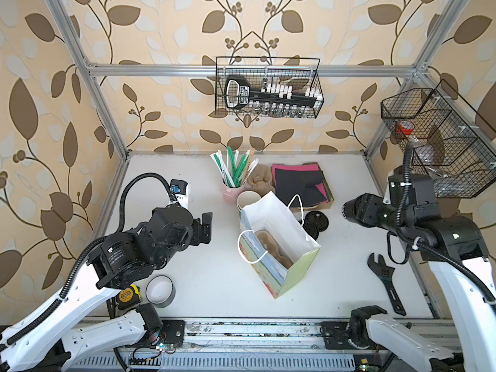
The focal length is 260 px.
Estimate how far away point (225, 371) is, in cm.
70.2
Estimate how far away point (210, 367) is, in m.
0.71
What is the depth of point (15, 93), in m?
0.65
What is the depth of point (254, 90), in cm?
83.9
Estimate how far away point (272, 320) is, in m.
0.78
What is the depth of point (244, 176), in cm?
98.8
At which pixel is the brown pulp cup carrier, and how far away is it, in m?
(270, 243), 0.905 m
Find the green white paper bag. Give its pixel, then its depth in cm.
(280, 248), 87.6 cm
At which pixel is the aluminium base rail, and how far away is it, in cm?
(176, 335), 75.0 cm
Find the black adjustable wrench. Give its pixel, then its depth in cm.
(385, 272), 85.8 cm
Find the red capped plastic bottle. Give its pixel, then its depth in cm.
(405, 127), 88.9 cm
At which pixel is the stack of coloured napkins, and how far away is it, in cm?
(296, 185), 101.9 cm
